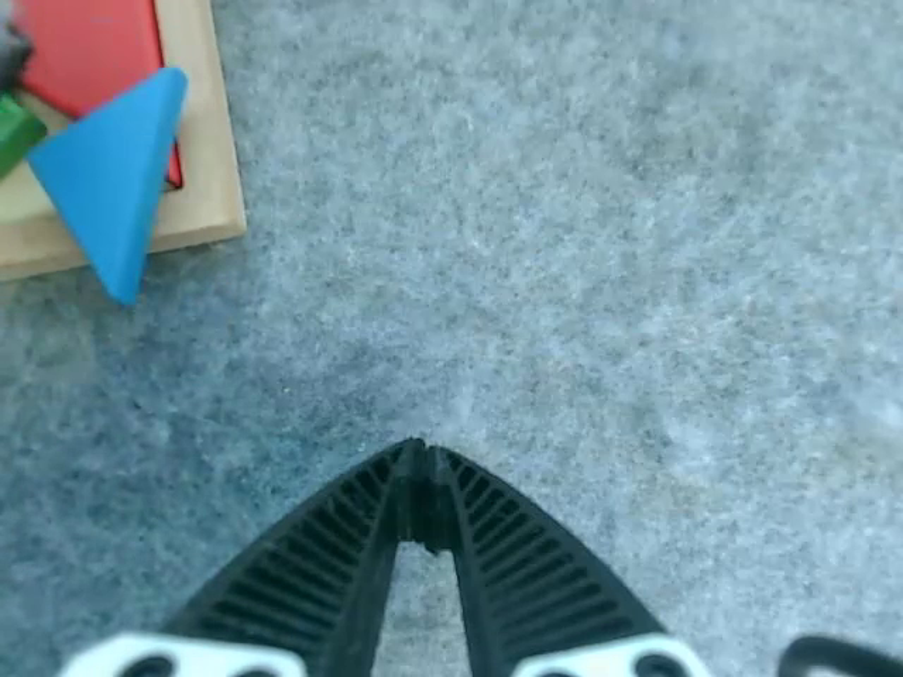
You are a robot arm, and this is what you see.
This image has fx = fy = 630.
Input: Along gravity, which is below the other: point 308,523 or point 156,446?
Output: point 156,446
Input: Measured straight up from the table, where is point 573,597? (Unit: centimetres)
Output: 5.0
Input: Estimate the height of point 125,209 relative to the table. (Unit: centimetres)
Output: 2.0
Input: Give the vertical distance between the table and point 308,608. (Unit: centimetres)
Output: 5.1
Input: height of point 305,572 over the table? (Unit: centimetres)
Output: 4.5
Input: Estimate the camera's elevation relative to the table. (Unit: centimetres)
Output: 14.0
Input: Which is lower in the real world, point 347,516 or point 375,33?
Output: point 375,33
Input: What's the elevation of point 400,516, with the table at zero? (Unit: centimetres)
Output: 2.2
